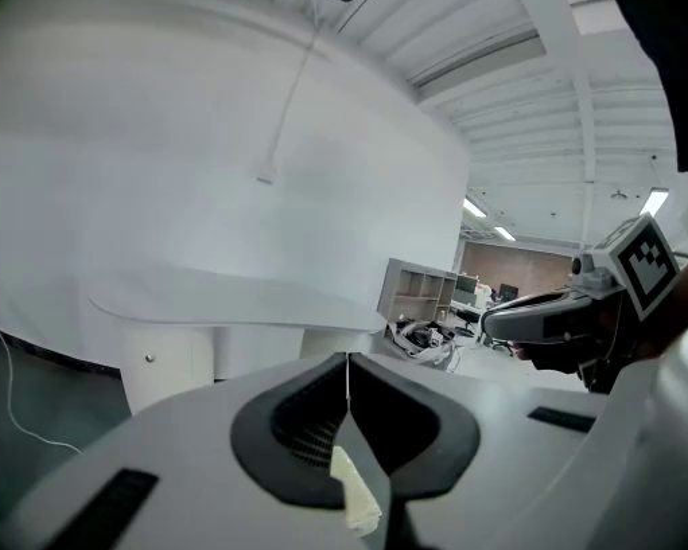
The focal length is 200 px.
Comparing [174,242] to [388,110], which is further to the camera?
[388,110]

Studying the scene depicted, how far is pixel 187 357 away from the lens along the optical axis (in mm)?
554

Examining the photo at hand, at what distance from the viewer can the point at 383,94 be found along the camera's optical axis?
1.042 meters

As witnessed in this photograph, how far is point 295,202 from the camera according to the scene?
983 mm

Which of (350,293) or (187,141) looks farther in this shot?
(350,293)

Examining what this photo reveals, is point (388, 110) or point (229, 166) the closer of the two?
point (229, 166)

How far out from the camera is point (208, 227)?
812 millimetres

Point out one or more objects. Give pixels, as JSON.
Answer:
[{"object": "dressing table", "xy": [224, 297]}]

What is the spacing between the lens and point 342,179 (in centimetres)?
107.0

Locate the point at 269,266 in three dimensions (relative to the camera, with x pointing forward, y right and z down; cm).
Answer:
(100.6, -37.8, -3.7)

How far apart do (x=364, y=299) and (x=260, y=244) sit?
0.743 meters

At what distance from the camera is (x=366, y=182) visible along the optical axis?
1.147 m

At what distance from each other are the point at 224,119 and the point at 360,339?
117.8 cm

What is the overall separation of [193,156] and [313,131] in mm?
612

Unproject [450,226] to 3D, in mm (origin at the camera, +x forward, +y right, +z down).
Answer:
(1622, 936, -413)

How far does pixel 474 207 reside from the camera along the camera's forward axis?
224.9 centimetres

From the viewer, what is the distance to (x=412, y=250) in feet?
4.809

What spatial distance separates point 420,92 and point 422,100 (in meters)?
0.093
